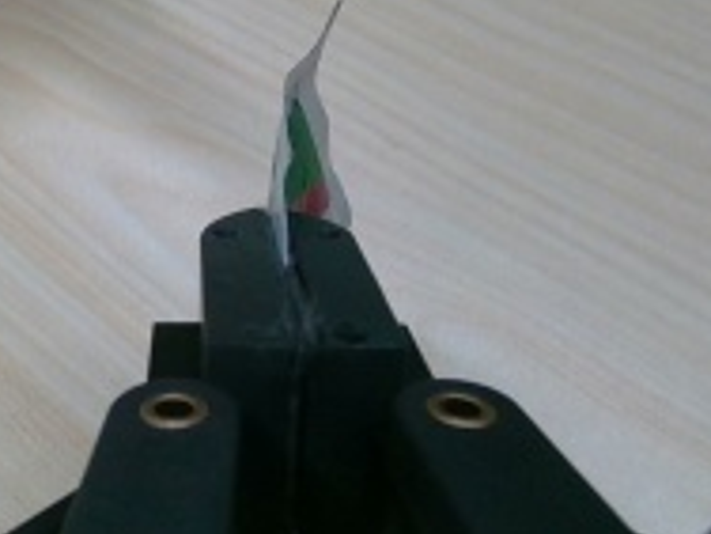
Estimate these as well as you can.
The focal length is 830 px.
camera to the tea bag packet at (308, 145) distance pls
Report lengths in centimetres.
12.9 cm
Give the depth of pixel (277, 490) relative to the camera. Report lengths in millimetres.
84 mm
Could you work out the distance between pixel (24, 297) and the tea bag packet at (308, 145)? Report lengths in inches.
4.0 in
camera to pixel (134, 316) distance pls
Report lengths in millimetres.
194 mm
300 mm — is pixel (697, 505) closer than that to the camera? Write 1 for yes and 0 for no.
1
